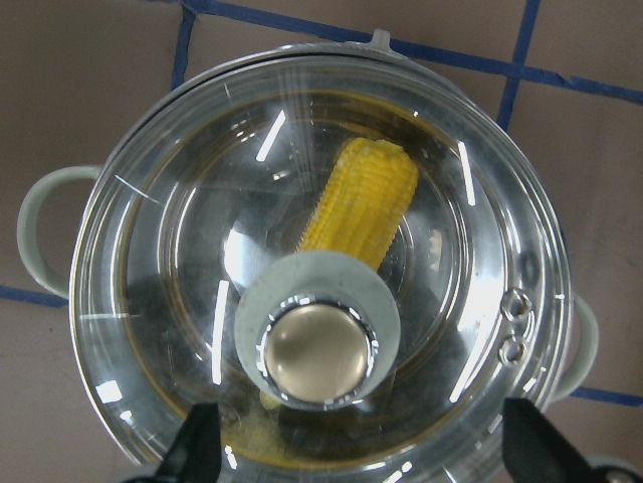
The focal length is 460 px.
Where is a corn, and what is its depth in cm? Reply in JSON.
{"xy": [369, 190], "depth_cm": 26.0}
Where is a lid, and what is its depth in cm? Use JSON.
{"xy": [206, 195], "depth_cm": 30.7}
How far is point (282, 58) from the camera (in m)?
0.213
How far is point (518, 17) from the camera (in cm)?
33.7
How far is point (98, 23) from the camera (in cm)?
33.1
